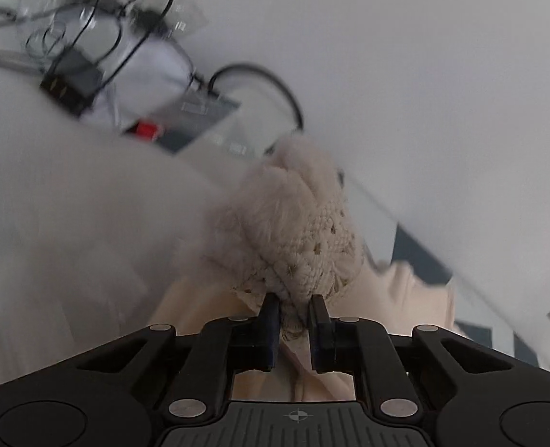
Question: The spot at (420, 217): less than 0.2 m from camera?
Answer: no

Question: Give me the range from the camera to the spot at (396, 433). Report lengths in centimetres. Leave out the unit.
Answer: 5.3

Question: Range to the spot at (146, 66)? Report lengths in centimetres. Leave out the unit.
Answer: 40.1

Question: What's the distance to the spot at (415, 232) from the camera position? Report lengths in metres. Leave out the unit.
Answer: 0.467

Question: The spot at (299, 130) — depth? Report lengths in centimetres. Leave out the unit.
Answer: 46.2

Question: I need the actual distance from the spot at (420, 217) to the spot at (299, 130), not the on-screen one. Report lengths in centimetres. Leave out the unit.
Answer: 20.0

